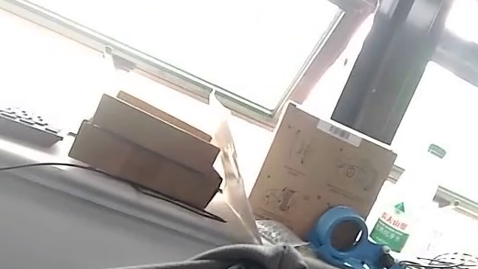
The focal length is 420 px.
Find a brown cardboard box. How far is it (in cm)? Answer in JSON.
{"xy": [321, 165], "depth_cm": 78.1}
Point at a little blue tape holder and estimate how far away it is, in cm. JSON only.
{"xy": [361, 259], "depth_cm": 76.7}
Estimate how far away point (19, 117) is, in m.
0.622
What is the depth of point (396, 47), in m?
0.810
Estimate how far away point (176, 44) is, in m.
1.009
